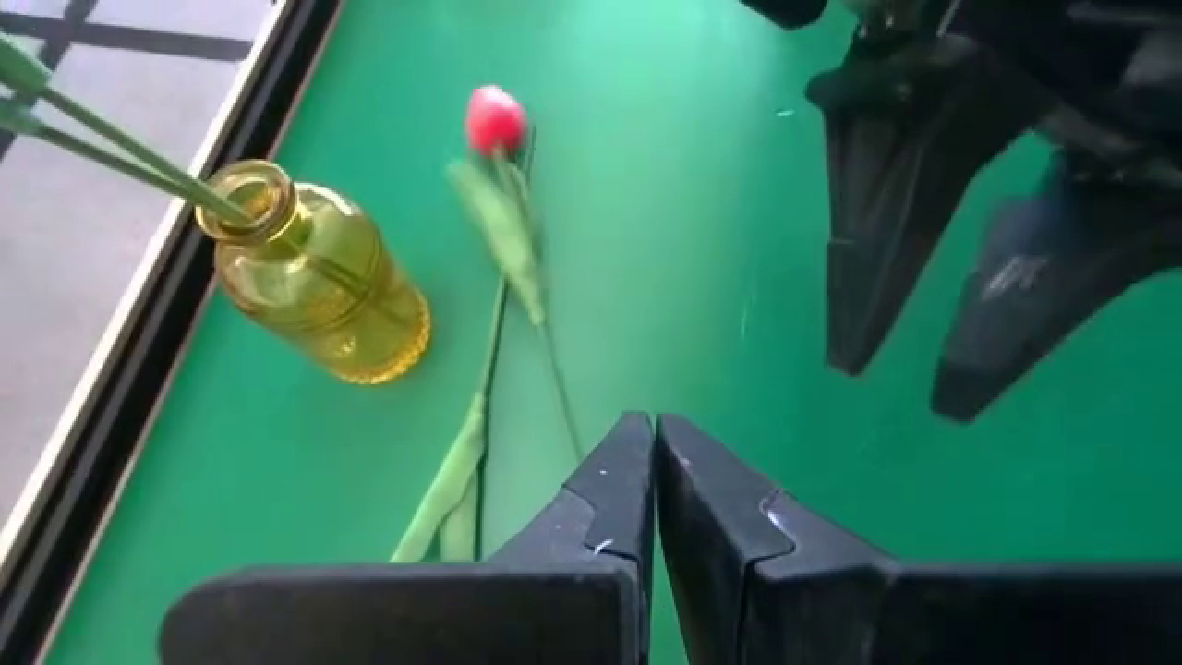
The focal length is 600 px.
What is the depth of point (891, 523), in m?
0.285
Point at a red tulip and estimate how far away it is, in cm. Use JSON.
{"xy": [494, 122], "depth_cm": 35.4}
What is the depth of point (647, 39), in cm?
39.3
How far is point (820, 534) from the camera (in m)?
0.063
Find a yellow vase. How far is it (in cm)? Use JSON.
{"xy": [309, 274], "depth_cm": 22.9}
